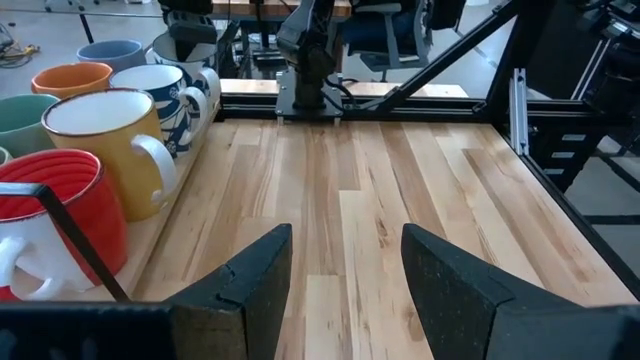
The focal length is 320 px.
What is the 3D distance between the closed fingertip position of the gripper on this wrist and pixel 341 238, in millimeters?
299

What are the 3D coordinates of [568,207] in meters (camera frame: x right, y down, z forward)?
(0.350, 0.035, 0.455)

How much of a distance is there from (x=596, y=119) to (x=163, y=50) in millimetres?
790

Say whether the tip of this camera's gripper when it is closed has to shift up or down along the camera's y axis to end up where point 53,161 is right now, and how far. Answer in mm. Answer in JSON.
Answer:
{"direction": "up", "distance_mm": 37}

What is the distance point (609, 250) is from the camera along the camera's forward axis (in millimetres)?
397

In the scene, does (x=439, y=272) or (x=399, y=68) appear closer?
(x=439, y=272)

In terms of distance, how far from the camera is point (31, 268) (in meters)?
0.233

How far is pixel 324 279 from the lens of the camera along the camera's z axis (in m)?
0.358

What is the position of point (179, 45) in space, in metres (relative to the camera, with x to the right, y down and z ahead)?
(-0.202, -0.194, 0.455)

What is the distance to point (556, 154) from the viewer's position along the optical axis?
674 mm

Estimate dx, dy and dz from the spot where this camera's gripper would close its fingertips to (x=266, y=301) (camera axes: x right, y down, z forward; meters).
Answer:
(-0.022, 0.007, -0.040)

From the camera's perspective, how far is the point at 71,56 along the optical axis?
10.051 ft

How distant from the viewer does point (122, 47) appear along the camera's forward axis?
0.513 metres

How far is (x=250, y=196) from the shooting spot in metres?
0.459

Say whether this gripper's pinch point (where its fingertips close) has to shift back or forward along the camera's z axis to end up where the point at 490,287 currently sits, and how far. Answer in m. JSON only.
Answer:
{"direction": "back", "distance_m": 0.044}

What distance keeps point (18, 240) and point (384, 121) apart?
1.818 ft

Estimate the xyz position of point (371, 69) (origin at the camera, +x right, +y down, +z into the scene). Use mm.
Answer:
(328, -752, 2149)

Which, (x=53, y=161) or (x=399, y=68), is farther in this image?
(x=399, y=68)

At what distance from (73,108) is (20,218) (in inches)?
5.63

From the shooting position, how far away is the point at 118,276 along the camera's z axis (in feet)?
0.978

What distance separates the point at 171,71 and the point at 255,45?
2.593 meters

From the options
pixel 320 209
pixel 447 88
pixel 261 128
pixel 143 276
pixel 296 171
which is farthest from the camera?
pixel 447 88

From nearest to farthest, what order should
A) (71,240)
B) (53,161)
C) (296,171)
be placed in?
(71,240) < (53,161) < (296,171)

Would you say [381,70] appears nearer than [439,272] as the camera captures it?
No

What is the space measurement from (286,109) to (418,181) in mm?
276

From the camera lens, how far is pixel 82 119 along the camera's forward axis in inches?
11.66

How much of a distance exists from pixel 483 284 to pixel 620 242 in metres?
2.080
